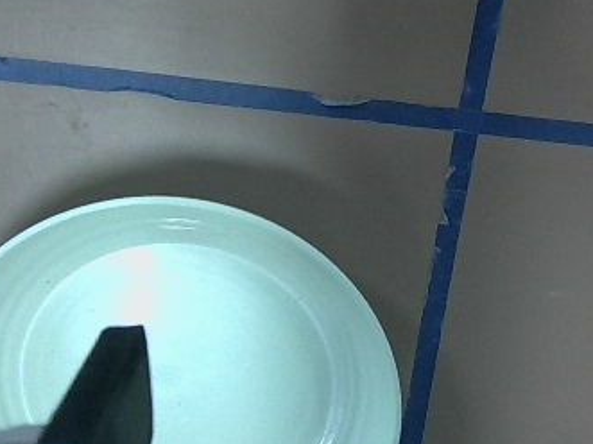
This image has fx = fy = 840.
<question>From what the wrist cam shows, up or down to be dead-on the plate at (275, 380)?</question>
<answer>Go down.</answer>
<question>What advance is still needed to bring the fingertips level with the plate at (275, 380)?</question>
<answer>The plate at (275, 380) is 7.4 inches ahead.</answer>
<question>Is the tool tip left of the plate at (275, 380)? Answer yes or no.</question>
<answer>No</answer>
